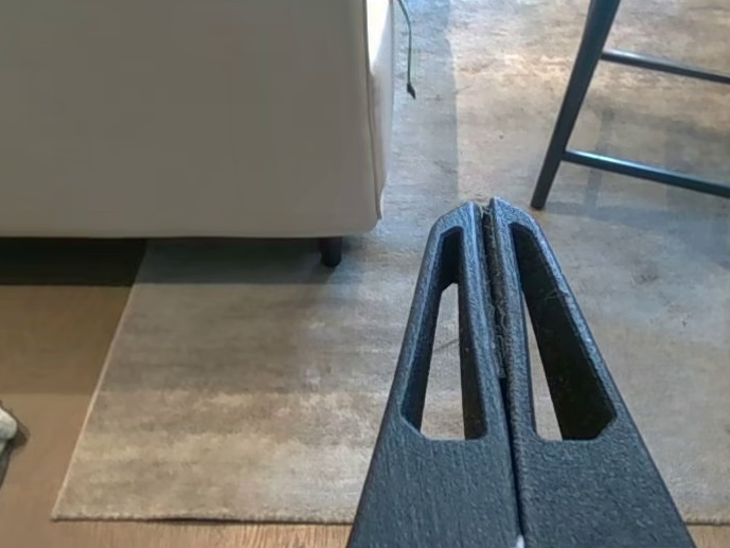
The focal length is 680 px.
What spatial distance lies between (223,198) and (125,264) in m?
0.335

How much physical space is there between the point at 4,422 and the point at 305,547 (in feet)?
1.558

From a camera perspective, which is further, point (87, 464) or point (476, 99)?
point (476, 99)

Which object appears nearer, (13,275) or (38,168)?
(38,168)

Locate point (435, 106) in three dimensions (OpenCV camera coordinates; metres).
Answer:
(0.156, -0.364, 1.471)

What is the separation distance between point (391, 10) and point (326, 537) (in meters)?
0.755

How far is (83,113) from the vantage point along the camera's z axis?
0.912m

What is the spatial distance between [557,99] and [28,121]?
3.377 ft

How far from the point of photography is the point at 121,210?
3.446 ft

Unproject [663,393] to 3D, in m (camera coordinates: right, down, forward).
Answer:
(0.452, 0.182, 1.001)

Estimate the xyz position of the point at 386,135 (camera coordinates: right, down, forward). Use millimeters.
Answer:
(33, -207, 1017)

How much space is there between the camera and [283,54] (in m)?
0.817

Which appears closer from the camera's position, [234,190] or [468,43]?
[234,190]

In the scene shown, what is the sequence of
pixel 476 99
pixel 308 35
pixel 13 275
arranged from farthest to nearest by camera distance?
pixel 476 99
pixel 13 275
pixel 308 35

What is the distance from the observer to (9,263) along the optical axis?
128.1cm

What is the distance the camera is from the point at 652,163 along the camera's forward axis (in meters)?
1.316

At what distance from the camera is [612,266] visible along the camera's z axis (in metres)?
1.162

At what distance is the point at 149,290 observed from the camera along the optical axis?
120.5 cm

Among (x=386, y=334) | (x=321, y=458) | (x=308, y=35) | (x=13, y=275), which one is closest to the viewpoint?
(x=308, y=35)

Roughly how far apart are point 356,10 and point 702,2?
1317 millimetres

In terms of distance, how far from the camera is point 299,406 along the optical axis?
1.042 meters

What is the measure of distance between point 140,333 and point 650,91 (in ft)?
3.796

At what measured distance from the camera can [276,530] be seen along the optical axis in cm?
93.8
